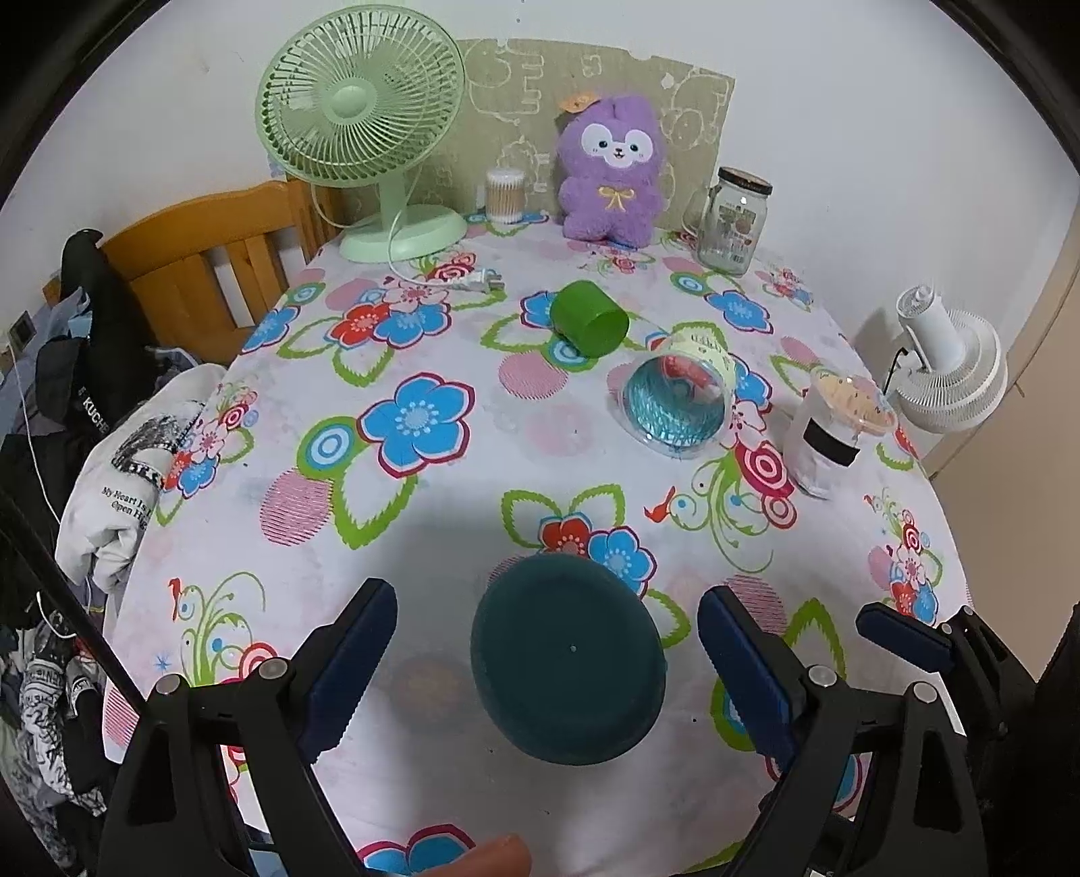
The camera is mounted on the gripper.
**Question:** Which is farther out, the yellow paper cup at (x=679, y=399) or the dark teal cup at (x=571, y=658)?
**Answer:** the yellow paper cup

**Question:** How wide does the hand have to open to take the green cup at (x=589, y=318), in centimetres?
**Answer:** 6.8 cm

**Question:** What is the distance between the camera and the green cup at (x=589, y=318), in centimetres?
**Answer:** 30.3 cm

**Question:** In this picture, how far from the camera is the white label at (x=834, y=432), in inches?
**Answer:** 8.9 in

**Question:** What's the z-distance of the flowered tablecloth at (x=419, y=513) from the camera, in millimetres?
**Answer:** 242 mm

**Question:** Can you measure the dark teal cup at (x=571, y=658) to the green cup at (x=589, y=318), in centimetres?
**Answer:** 26.4 cm

